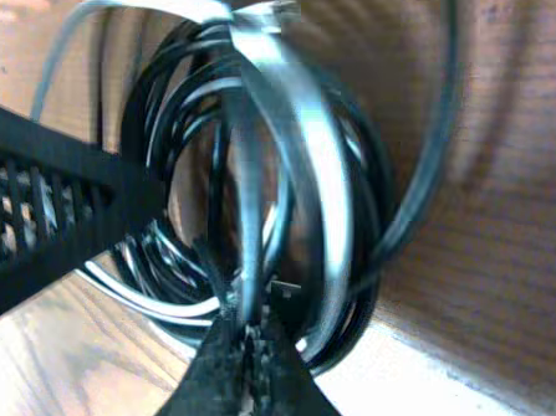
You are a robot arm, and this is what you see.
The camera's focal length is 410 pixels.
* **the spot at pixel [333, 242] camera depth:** 10.2 cm
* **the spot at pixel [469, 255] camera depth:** 10.2 cm
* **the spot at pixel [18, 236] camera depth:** 8.2 cm
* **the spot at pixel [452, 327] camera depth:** 10.4 cm
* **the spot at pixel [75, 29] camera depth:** 22.2 cm
